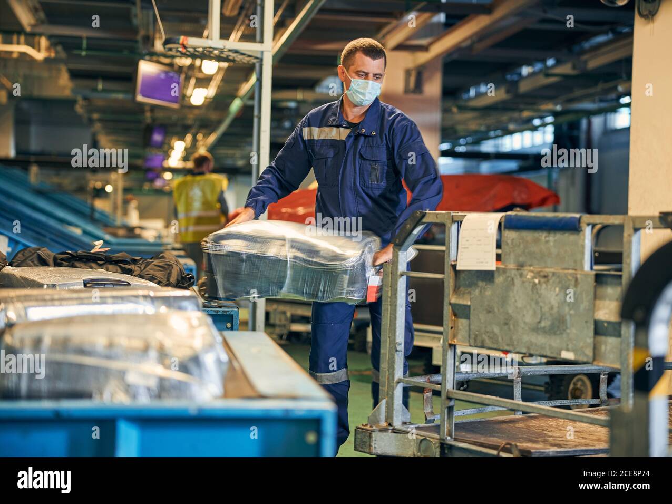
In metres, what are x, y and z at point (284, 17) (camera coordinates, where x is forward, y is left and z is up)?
(8.14, 0.58, 2.65)

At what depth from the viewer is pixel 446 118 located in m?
15.6

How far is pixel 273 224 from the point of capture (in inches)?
117

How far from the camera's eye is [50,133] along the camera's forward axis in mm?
19162

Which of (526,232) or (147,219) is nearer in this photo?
(526,232)

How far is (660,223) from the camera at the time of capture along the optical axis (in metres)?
2.06

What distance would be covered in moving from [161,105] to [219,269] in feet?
20.1

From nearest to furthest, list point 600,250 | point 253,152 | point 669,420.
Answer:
point 669,420
point 253,152
point 600,250

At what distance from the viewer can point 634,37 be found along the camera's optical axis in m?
5.31

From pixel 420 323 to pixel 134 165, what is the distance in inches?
372

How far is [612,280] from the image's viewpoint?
2.19 m

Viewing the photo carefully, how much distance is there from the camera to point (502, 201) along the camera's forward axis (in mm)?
6896

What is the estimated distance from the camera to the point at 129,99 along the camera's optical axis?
1325 cm

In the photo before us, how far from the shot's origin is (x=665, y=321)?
161 cm

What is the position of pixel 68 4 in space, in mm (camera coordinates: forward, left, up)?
(8029, 2984, 2757)

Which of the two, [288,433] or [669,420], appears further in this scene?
[669,420]

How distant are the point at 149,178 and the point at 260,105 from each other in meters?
23.0

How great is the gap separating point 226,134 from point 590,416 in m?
16.9

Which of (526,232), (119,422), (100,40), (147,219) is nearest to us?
(119,422)

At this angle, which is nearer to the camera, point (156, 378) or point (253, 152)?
point (156, 378)

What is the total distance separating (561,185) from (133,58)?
11.0 meters

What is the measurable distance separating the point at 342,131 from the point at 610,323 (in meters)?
1.66

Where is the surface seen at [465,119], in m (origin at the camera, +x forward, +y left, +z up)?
(15.64, -2.80, 2.87)
